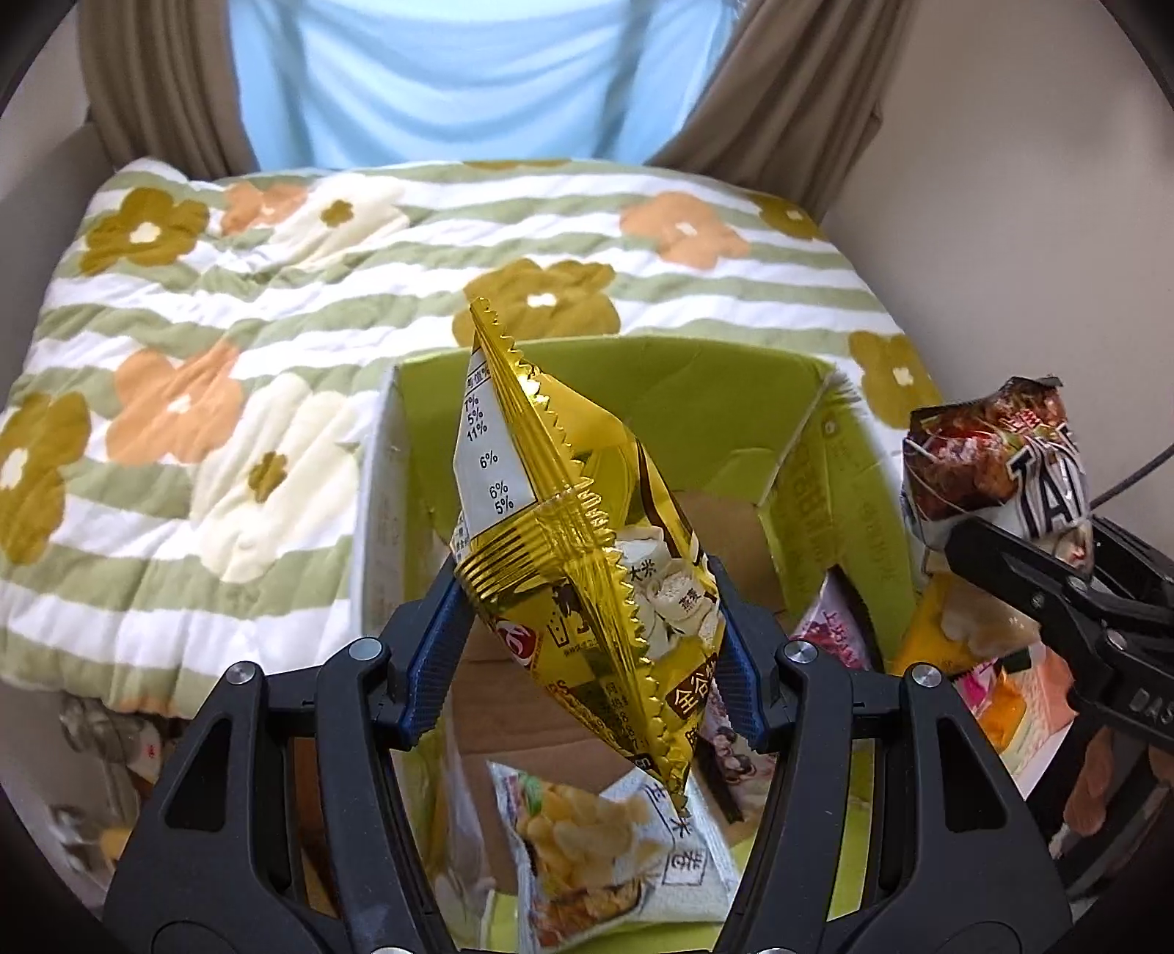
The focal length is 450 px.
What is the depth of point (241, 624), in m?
0.363
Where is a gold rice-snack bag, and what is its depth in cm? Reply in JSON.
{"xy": [577, 551], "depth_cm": 8.2}
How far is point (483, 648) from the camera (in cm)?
24.8
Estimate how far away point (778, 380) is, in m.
0.258
